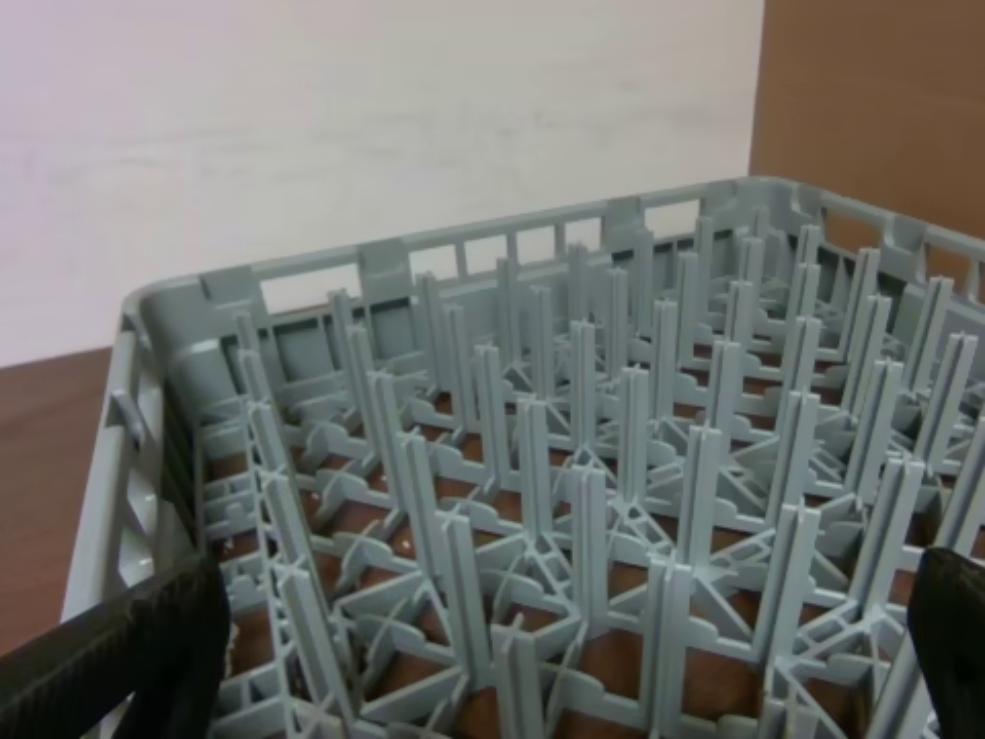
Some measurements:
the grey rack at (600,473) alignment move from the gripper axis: 9 millimeters to the right, 66 millimeters down
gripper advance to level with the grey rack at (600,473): 135 millimeters
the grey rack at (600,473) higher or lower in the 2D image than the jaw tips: higher
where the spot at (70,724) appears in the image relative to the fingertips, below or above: below
